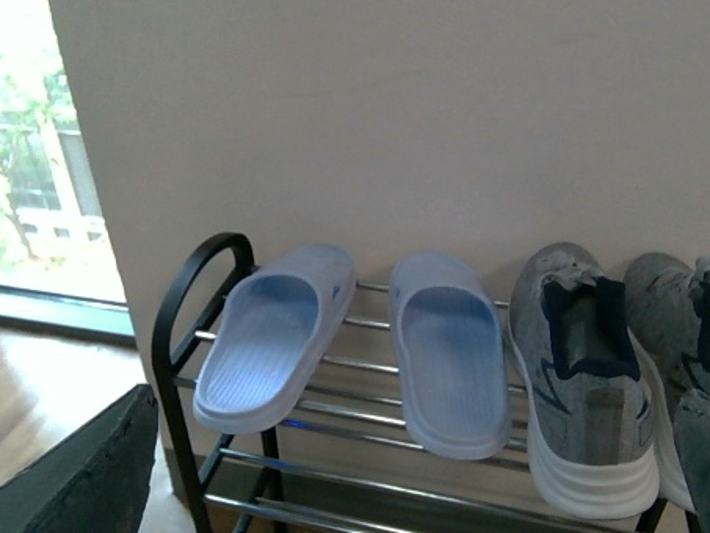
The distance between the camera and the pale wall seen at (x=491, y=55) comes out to 20.6 inches.
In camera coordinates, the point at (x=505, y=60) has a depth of 20.6 inches.
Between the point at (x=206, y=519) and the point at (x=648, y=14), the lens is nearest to the point at (x=648, y=14).
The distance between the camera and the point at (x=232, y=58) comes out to 22.8 inches.
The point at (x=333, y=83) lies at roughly 22.5 inches from the camera.
